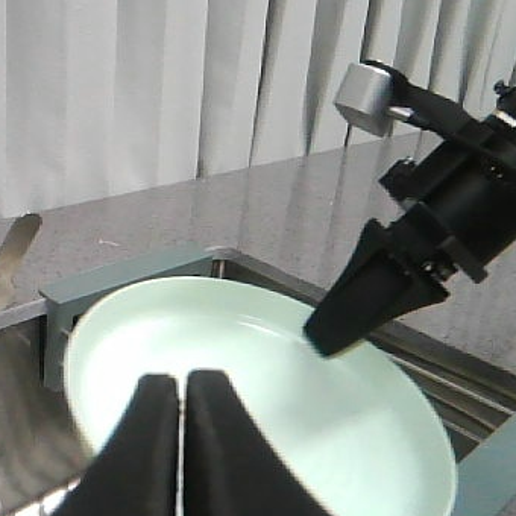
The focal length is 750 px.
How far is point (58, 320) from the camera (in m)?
0.632
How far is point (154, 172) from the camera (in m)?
0.935
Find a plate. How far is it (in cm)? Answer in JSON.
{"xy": [292, 401], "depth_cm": 38.8}
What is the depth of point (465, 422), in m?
0.576
